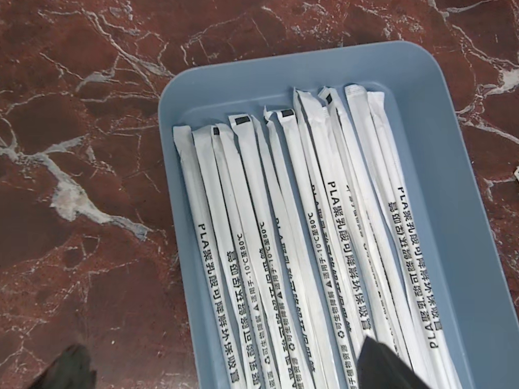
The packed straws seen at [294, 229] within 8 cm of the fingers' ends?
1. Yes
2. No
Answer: 2
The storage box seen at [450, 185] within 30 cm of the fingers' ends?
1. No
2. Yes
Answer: 2
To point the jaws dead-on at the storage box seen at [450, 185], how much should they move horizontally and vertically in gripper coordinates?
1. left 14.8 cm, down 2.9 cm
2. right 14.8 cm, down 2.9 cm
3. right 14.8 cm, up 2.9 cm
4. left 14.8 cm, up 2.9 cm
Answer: 2
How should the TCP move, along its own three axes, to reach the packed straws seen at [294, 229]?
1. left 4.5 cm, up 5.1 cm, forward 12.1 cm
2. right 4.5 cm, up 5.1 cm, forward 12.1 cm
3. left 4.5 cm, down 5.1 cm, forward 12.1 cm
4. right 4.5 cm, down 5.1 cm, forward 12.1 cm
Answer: 4
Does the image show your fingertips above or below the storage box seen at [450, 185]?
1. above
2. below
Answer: 2
